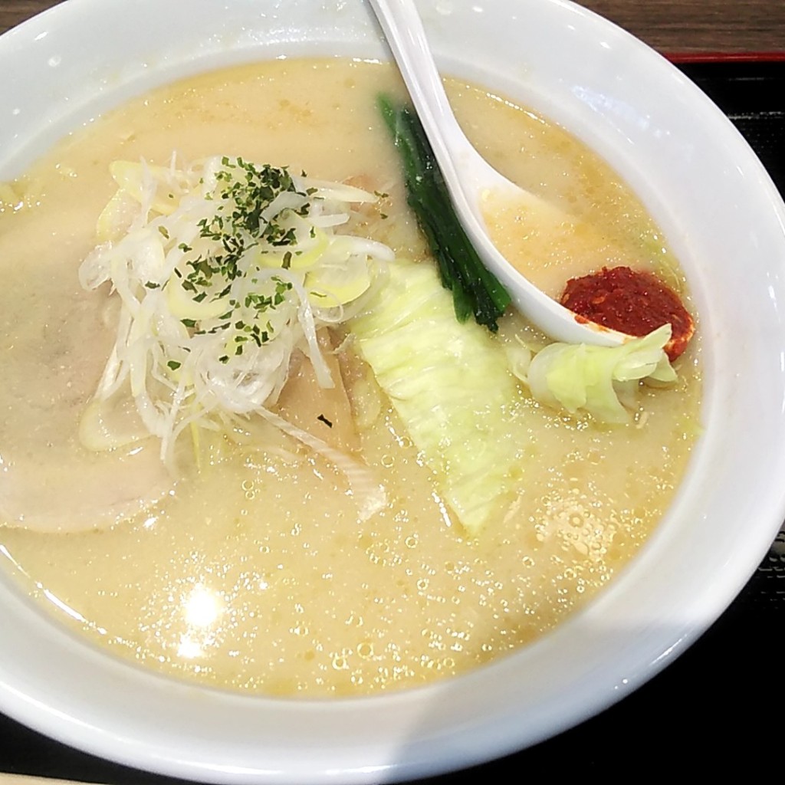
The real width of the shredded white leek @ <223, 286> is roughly 7.3 cm.
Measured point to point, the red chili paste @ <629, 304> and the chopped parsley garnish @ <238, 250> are 9.5 cm apart.
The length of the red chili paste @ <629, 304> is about 3.3 cm.
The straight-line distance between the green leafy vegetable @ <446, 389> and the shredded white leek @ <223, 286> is 6.0 cm.
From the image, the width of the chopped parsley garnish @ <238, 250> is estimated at 3.1 cm.
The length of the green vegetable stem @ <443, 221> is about 6.7 cm.
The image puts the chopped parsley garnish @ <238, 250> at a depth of 27.0 cm.
